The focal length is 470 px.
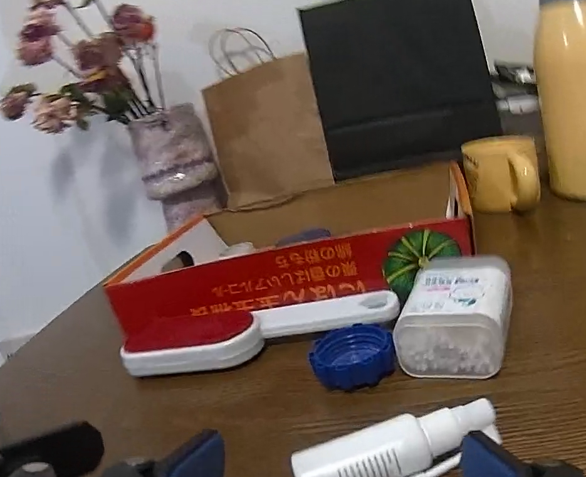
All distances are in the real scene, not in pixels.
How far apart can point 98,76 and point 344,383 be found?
61.2 centimetres

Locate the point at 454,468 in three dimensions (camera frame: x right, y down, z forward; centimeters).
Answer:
(7.3, 10.4, 18.6)

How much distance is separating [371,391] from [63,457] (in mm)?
185

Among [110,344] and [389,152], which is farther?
[389,152]

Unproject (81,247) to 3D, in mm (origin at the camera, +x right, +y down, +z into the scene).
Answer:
(-501, 4, 1031)

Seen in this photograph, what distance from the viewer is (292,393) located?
28.7cm

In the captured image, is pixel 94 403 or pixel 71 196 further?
pixel 71 196

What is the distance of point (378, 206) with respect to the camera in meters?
0.548

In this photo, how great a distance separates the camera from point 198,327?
36.0 cm

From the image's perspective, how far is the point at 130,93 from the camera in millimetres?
738

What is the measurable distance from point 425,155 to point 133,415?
20.39 inches

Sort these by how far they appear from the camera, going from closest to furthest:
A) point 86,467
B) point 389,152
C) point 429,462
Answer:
point 86,467
point 429,462
point 389,152

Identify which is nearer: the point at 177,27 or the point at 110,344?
the point at 110,344

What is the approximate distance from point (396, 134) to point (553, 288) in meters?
0.390

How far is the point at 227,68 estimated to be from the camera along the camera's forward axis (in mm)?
801

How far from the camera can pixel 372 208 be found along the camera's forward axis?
0.551m

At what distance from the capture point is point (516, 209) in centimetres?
49.8

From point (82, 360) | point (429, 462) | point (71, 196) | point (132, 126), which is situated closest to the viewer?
point (429, 462)

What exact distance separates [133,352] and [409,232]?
23.6cm

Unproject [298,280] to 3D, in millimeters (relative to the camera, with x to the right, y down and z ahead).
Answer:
(4, 32, 356)

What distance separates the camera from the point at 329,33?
0.642m

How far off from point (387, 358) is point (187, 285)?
188 millimetres

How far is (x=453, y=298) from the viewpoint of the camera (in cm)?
25.9
